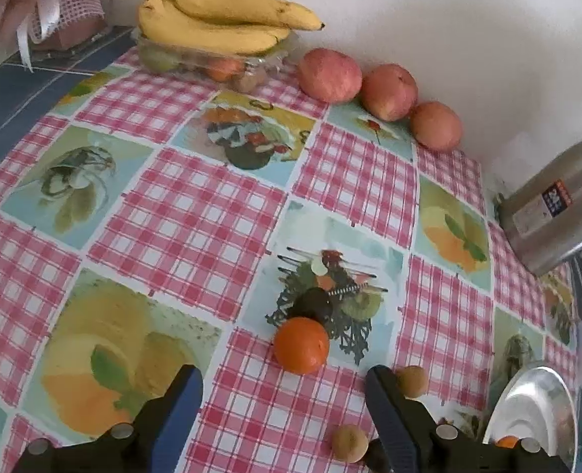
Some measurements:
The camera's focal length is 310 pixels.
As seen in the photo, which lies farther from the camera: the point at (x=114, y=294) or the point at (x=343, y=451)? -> the point at (x=114, y=294)
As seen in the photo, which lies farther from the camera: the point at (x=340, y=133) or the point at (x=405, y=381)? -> the point at (x=340, y=133)
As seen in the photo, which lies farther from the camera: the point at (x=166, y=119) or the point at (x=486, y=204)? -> the point at (x=486, y=204)
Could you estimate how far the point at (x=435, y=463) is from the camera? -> about 5.6 cm
